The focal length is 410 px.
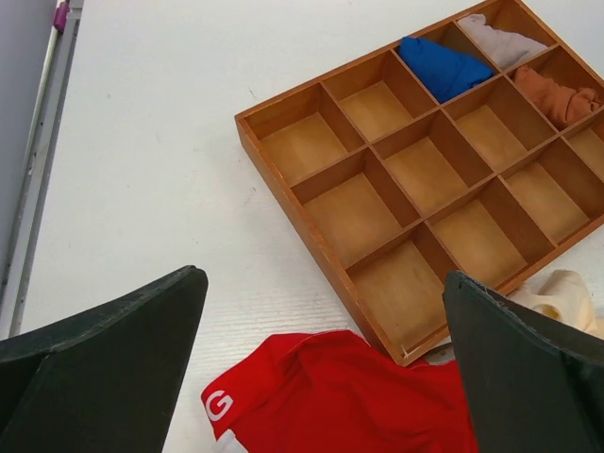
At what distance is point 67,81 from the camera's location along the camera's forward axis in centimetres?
46.8

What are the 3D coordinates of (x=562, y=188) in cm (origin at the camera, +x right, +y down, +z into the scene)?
(26.7, -3.9, 39.6)

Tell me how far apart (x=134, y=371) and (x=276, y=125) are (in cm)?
34.1

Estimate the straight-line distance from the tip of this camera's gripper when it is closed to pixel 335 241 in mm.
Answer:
231

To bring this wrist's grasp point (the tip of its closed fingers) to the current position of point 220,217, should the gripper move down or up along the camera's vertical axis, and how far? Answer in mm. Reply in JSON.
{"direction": "up", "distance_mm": 27}

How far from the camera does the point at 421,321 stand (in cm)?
35.0

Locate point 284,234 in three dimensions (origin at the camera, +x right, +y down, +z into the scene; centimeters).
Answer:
(-1.5, 0.8, 38.7)

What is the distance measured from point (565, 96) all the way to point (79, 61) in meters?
0.518

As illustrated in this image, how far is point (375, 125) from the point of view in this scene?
42.4cm

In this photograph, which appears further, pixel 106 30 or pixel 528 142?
pixel 106 30

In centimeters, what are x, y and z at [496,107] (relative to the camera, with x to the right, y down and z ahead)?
(21.0, -12.8, 42.2)

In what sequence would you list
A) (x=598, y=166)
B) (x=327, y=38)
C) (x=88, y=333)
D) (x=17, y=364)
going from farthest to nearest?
(x=327, y=38), (x=598, y=166), (x=88, y=333), (x=17, y=364)

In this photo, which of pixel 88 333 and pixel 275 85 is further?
pixel 275 85

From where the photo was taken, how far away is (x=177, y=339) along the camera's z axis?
0.129 metres

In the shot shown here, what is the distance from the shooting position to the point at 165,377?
12.0 cm

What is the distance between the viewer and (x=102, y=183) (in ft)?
1.346

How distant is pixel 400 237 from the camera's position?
34.1 cm

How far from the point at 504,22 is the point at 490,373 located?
1.579ft

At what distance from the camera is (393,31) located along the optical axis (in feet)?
1.582

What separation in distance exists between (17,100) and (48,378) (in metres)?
0.495

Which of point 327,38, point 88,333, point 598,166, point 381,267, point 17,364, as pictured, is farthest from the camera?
point 327,38

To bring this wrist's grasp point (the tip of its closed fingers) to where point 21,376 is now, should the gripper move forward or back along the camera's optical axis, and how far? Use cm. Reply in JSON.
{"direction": "back", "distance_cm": 8.1}

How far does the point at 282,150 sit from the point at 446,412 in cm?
27.8

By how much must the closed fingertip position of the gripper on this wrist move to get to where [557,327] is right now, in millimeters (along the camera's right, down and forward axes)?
(49, 4, -63)

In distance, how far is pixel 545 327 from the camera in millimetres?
85

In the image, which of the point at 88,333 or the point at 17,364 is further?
the point at 88,333

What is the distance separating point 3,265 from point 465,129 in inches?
19.14
